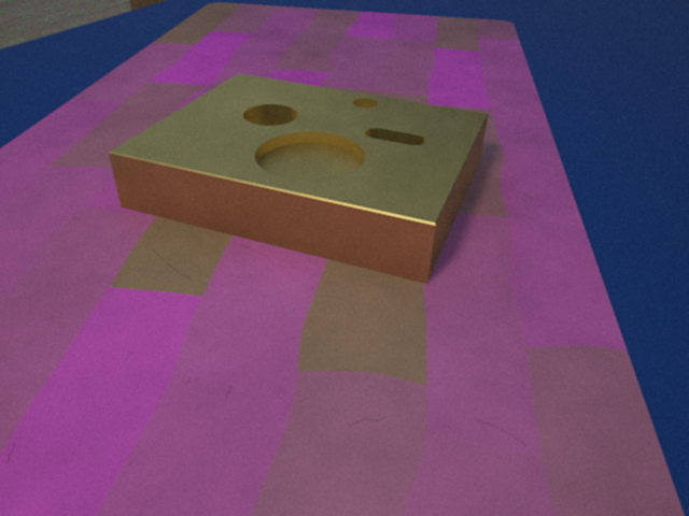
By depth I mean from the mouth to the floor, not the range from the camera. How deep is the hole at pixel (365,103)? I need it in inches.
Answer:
0.2 inches
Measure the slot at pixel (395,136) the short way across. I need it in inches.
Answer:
0.5 inches
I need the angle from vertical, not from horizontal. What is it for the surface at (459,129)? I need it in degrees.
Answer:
90°
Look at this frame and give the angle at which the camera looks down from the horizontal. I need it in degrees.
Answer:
36°
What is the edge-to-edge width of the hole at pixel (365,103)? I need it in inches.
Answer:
0.5 inches
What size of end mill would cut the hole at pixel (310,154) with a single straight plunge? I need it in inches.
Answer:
2.0 inches
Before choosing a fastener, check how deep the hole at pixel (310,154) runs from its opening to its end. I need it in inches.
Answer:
0.2 inches
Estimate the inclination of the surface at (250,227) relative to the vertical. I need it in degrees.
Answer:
0°
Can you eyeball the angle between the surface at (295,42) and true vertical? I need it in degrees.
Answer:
90°
